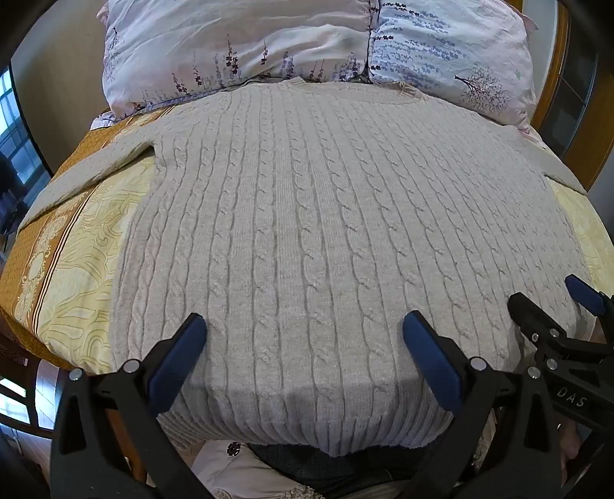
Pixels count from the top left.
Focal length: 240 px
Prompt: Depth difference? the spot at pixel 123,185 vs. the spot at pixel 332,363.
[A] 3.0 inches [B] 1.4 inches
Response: A

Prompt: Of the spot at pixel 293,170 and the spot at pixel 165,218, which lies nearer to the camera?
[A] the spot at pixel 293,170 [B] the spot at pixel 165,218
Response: B

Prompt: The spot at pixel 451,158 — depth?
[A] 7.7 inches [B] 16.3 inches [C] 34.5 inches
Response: A

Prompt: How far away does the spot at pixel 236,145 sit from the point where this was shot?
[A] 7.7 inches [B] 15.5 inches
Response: A

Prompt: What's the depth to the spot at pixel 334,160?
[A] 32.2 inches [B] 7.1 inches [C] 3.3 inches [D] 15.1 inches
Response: B

